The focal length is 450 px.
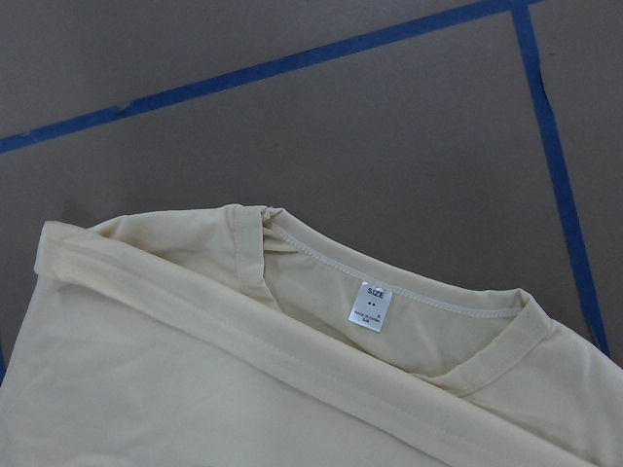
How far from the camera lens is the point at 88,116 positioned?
0.305 meters

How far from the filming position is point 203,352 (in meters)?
0.290

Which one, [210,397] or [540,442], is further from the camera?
[210,397]

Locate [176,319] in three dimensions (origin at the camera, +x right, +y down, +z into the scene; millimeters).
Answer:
(-88, 57, 291)

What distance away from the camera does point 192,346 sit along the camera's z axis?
290 millimetres

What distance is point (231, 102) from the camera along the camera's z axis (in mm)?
294

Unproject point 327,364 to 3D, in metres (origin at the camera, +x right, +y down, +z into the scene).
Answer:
(0.009, 0.083, 0.281)

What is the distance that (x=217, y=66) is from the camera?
0.969 ft

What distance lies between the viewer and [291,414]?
0.934 feet

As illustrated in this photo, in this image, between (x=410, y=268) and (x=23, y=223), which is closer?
(x=410, y=268)

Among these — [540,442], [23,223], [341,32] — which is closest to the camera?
[540,442]

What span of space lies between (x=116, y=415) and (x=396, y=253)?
0.700ft

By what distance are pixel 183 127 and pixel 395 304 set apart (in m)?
0.179

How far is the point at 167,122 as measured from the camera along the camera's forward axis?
299 millimetres

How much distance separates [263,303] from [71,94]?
0.634 ft

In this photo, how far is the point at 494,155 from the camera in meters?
0.272

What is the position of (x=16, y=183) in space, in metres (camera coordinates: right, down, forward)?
(-0.205, -0.034, 0.310)

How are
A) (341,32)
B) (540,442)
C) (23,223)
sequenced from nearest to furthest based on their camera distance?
1. (540,442)
2. (341,32)
3. (23,223)

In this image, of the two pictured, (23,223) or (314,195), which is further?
(23,223)

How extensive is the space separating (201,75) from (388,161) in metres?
0.136

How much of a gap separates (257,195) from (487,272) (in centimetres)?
15.1

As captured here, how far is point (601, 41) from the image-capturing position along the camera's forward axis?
0.264 metres

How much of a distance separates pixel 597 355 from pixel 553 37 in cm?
18.8
